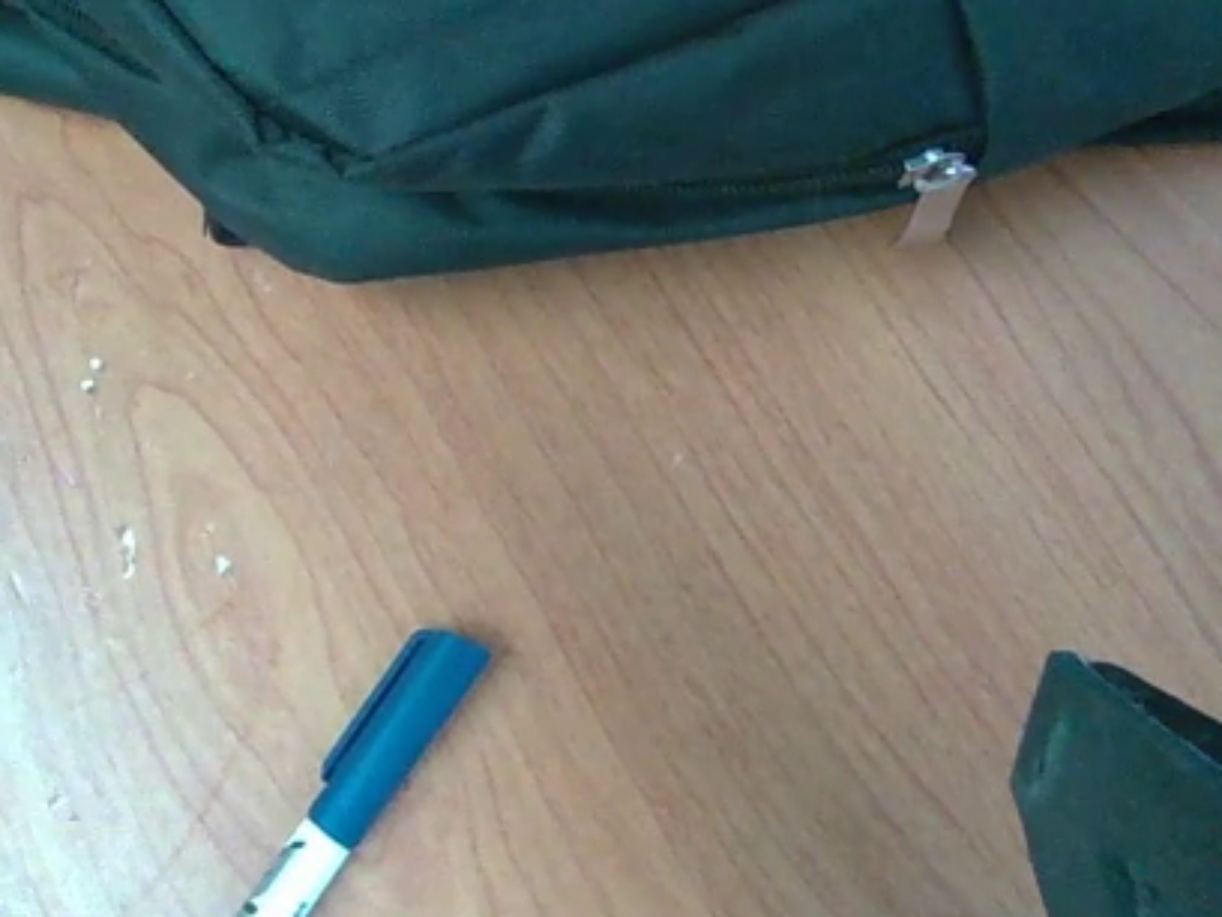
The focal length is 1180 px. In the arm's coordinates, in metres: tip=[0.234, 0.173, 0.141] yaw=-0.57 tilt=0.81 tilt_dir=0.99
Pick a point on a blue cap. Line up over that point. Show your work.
Blue cap: at (435, 672)
Where the gripper would land: (475, 740)
Offset right in the image: about -0.007 m
Offset up in the image: about 0.011 m
Image right, in the arm's axes = (cos(yaw), sin(yaw)) = (cos(-0.57), sin(-0.57)) = (0.842, -0.540)
Image up, in the arm's axes = (-sin(yaw), cos(yaw)) = (0.540, 0.842)
Move = offset right * image right + offset up * image up = -0.007 * (0.842, -0.540) + 0.011 * (0.540, 0.842) = (0.000, 0.013) m
New position = tip + move = (0.234, 0.173) + (0.000, 0.013) = (0.234, 0.186) m
Length of the move = sqrt(0.000^2 + 0.013^2) = 0.013 m
Lined up before moving (within 0.02 m)? 0.013 < 0.02, so yes
